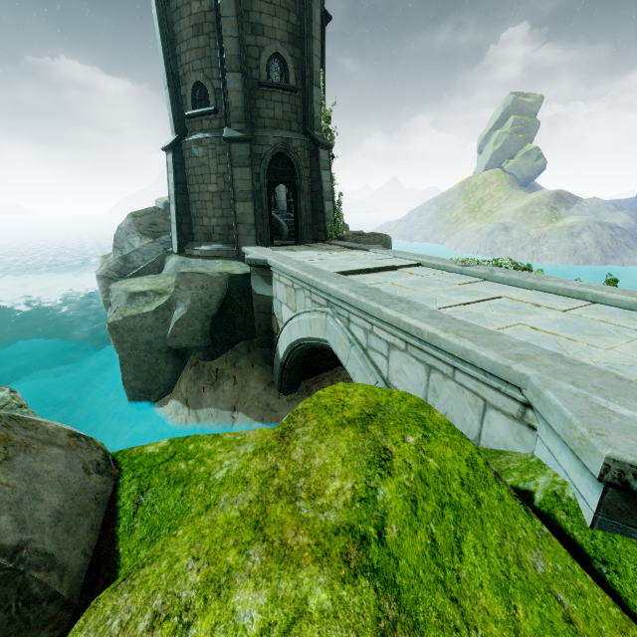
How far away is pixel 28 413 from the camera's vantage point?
10.4 ft

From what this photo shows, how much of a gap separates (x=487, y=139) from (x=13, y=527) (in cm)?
7781

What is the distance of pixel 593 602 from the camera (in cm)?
163

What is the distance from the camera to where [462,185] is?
62.2 meters

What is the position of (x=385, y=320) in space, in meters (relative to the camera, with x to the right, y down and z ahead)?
(0.96, 0.04, 4.53)

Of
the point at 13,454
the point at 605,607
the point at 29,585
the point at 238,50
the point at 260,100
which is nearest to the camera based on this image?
the point at 605,607

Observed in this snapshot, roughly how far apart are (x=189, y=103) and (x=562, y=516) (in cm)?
1523

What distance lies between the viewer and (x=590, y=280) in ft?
108

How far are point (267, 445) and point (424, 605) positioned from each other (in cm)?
130

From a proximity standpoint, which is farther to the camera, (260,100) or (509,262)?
(260,100)

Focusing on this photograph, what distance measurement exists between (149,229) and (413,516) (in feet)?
58.3

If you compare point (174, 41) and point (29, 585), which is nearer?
point (29, 585)

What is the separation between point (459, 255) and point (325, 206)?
37.7m

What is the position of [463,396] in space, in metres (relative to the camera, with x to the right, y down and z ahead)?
(1.64, 0.89, 3.62)

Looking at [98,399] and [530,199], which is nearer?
[98,399]

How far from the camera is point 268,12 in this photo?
10977 millimetres

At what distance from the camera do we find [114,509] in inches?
103

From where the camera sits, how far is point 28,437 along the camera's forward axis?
2508 millimetres

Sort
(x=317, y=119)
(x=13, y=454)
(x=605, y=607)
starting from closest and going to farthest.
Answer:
(x=605, y=607) → (x=13, y=454) → (x=317, y=119)

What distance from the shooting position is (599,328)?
4.20 metres

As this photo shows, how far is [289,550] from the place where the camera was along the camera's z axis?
1.63 metres

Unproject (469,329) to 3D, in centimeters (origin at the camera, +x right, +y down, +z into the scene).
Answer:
(176, 13, 371)

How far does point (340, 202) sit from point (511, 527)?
13.5m
